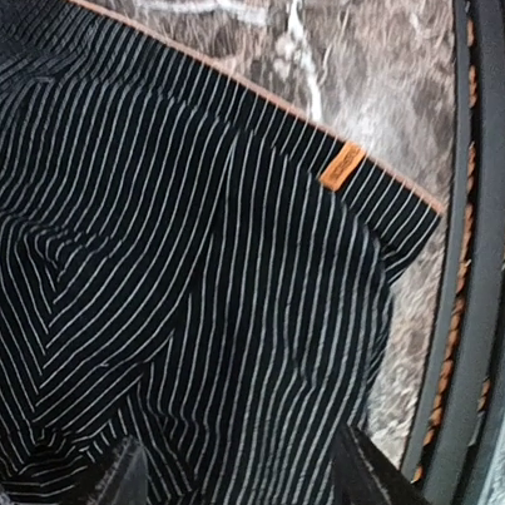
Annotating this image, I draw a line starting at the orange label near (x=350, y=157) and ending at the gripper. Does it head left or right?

Left

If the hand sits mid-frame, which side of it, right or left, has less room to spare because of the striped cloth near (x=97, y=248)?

Left

